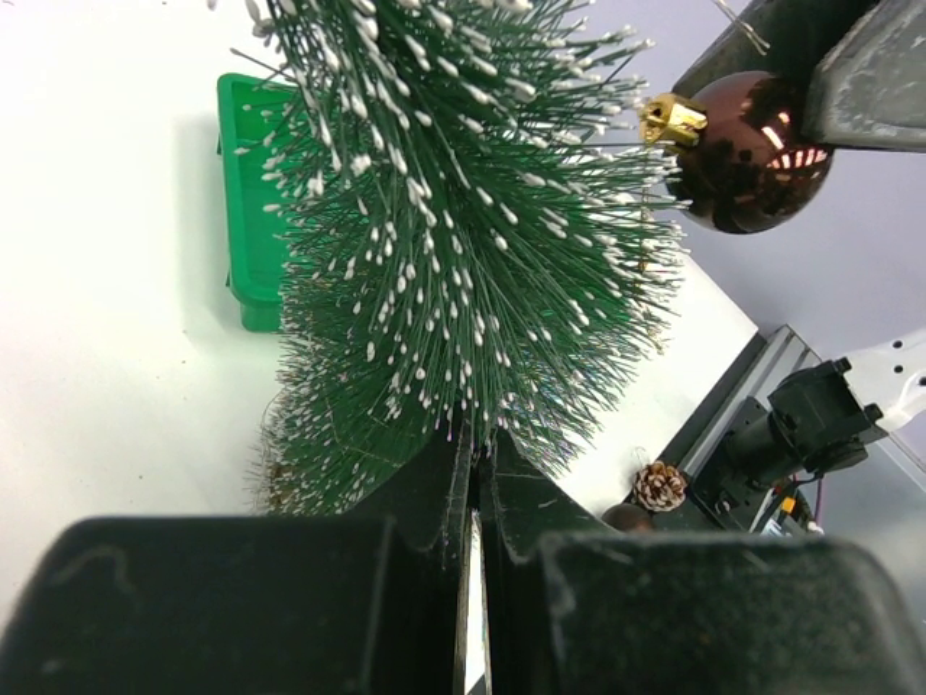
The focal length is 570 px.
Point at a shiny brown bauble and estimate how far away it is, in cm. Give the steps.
Pixel: (754, 173)
Edge pixels: (734, 234), (775, 77)
Size in pixels = √((775 - 734)² + (234 - 77)²) = 162 px
Physical size ≈ 3.4 cm
Depth = focal length × physical size / size in pixels = 570 × 3.4 / 162 = 12.0 cm
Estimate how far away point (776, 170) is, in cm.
11.8
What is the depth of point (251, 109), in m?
0.499
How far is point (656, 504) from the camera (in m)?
0.505
